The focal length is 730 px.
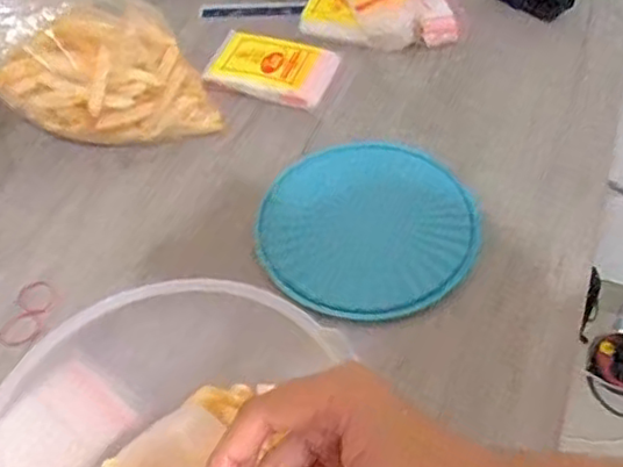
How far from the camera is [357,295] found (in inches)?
25.58

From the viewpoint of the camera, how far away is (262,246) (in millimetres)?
682

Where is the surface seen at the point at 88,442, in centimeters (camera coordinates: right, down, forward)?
(-17.6, 16.5, 59.0)

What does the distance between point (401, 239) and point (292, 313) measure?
253 millimetres

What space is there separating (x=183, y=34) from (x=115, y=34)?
0.373 metres

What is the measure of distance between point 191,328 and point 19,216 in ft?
0.879

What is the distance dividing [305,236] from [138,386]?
0.195 metres

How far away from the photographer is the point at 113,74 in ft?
2.325

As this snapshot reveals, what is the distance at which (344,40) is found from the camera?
2.856 ft

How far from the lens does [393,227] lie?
0.682m

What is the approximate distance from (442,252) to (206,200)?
0.245 m

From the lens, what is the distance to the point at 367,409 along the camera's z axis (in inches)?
11.06

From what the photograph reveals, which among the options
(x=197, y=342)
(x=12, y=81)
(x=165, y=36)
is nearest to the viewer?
(x=197, y=342)

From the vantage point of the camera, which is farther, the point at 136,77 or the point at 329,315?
the point at 136,77

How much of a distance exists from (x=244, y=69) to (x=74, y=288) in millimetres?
310

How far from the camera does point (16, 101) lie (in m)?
0.715

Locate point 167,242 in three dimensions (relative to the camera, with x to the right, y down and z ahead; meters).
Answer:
(-0.141, 0.009, 0.728)

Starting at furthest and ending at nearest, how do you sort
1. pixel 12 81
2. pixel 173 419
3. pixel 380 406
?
pixel 12 81
pixel 173 419
pixel 380 406

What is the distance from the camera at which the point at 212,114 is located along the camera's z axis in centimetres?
79.5

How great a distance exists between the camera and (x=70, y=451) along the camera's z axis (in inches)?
23.00

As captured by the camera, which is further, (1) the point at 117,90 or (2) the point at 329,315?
(1) the point at 117,90

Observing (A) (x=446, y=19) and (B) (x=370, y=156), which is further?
(A) (x=446, y=19)

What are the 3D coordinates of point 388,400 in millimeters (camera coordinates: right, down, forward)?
(30, 66, 289)
